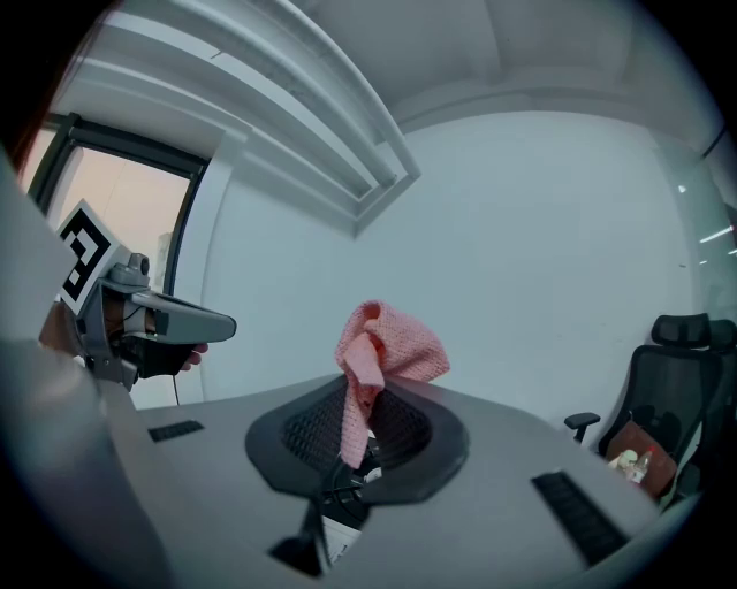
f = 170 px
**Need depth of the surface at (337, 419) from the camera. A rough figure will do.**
Around 9cm.

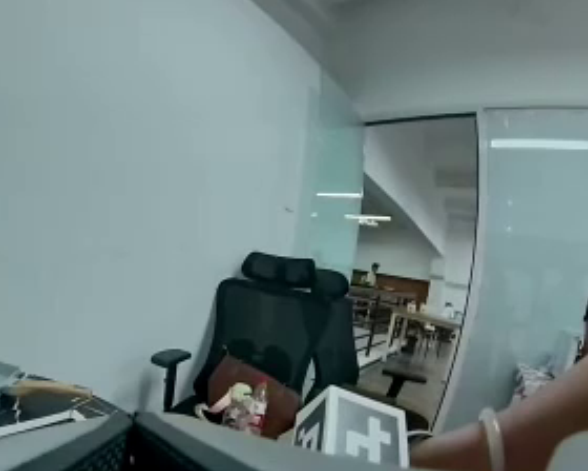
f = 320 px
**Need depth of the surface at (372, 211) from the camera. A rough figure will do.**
Around 492cm.

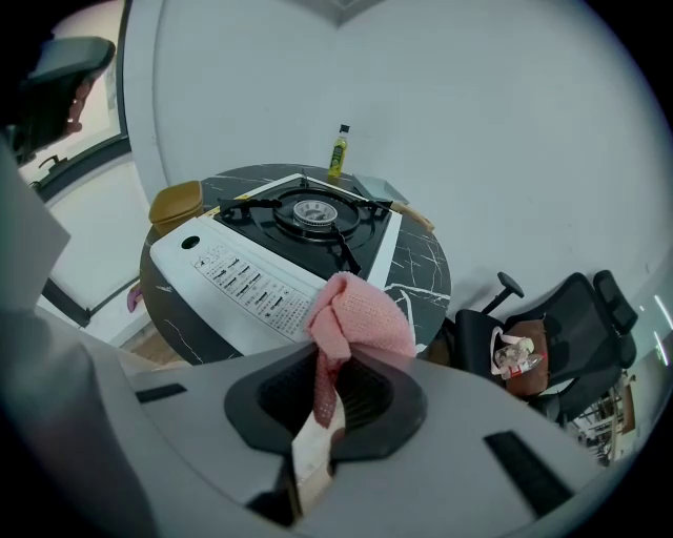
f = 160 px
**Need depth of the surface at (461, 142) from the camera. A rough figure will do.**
Around 50cm.

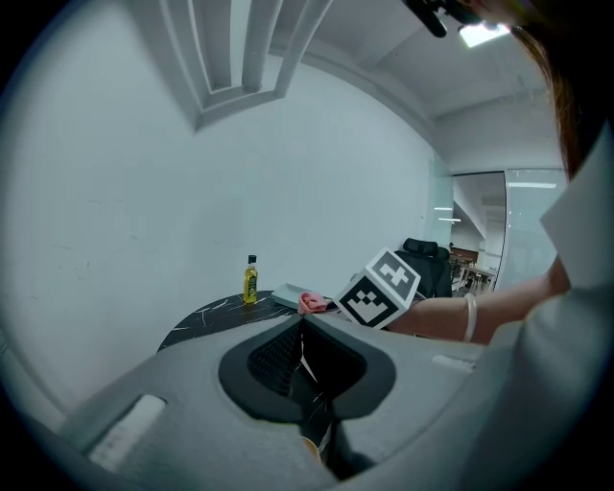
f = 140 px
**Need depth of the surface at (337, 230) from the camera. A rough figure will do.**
Around 110cm.

